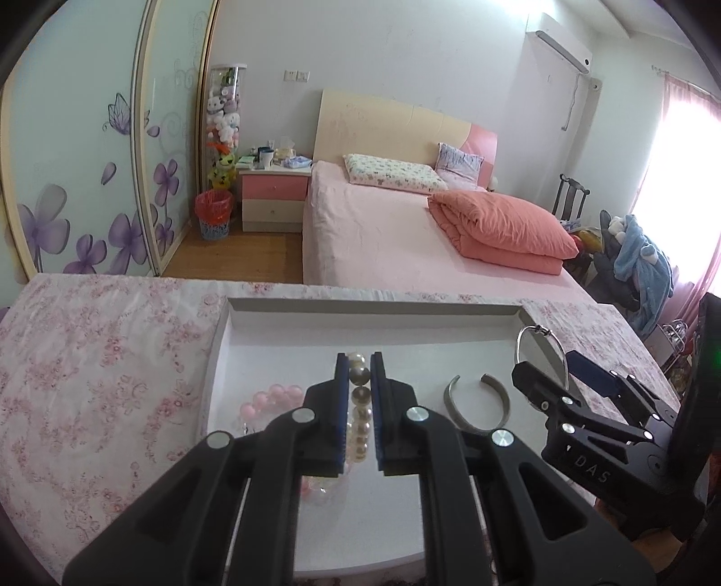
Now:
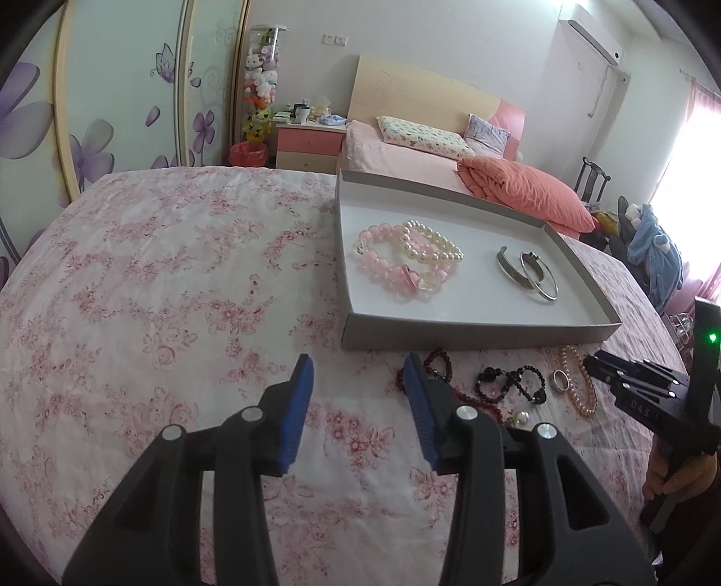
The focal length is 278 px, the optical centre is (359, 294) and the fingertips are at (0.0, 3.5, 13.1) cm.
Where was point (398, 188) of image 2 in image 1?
[311, 311]
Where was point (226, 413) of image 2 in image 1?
out of view
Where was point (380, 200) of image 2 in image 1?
[286, 329]
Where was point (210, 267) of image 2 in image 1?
[99, 445]
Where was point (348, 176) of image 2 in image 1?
[239, 303]
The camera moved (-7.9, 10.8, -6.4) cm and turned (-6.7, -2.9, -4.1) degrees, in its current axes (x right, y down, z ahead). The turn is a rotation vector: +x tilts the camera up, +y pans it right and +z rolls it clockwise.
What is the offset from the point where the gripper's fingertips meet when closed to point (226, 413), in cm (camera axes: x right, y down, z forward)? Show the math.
Match in image 1: out of view, so can't triangulate
Depth: about 12.7 cm
Right of the camera: about -7.2 cm
Down from the camera: about 6.4 cm
Offset = (right, down, depth) - fingertips = (-7.2, 6.4, 12.7) - (0.0, 3.5, 13.1) = (-7.2, 2.9, -0.4) cm
If I closed now, would that point be between the fingertips? no
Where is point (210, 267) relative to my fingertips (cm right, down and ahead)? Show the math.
Match in image 1: (99, 445)
Lens distortion: too large to triangulate
Depth: about 19.7 cm
Right of the camera: about -11.8 cm
Down from the camera: about -2.2 cm
Offset = (right, down, depth) - fingertips = (-11.8, -2.2, 19.7) - (0.0, 3.5, 13.1) = (-11.8, -5.7, 6.6) cm
If I closed now, would that point be between the fingertips? no
